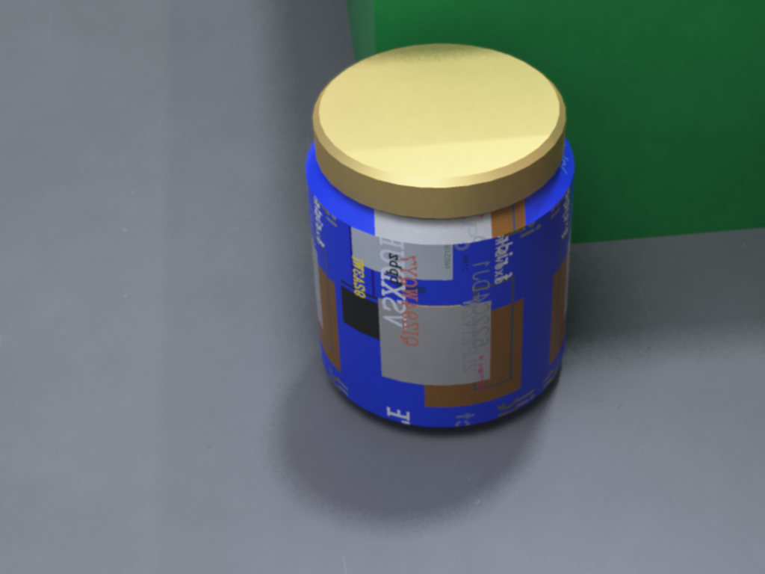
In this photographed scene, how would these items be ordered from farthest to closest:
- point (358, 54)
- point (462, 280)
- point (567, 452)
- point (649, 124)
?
point (358, 54)
point (649, 124)
point (567, 452)
point (462, 280)

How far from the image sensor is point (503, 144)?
1.478ft

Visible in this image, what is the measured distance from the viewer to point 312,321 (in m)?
0.546

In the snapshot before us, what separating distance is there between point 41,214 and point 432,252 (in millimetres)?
209

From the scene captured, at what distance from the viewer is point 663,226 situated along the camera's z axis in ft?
1.879

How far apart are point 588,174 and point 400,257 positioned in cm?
12.5

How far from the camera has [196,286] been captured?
56.3 centimetres

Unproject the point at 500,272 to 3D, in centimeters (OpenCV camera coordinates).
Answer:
(3.5, -0.4, 45.9)

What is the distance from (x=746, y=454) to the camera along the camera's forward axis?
0.490 m

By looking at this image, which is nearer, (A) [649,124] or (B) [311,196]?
(B) [311,196]

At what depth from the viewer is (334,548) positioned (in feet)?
1.531

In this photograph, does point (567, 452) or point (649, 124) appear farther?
point (649, 124)

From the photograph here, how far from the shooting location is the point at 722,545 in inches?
18.20

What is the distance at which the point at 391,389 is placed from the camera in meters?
0.490

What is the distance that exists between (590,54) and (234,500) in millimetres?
189

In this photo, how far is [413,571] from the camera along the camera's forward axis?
1.506 ft

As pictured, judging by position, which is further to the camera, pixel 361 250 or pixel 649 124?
pixel 649 124

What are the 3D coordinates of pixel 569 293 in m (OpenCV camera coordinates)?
(0.066, 0.002, 0.553)

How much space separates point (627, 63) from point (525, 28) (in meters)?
0.039

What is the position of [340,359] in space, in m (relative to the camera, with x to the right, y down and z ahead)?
(-0.014, 0.023, 0.500)

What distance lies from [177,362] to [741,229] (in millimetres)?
213

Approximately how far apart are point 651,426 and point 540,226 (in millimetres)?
85

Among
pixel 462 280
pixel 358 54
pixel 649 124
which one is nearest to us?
pixel 462 280
